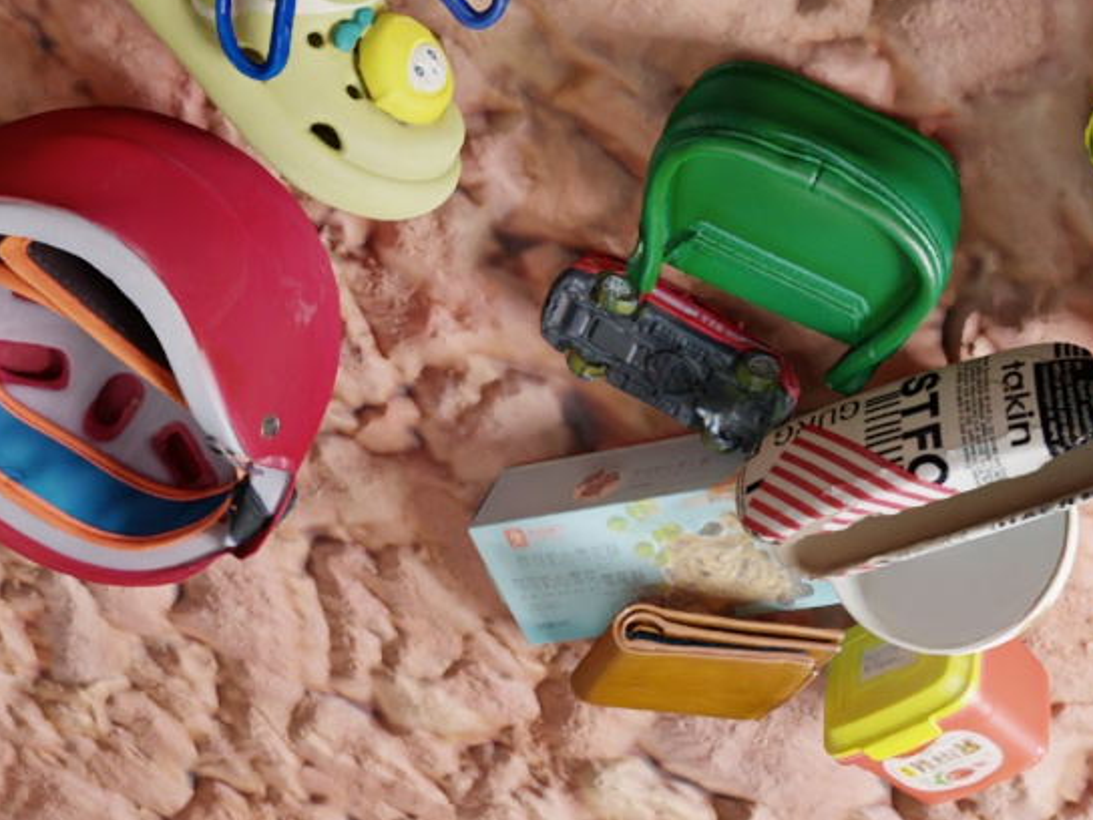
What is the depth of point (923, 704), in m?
0.824
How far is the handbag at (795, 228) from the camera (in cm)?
76.1
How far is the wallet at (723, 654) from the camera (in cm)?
86.5
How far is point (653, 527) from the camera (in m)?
0.842
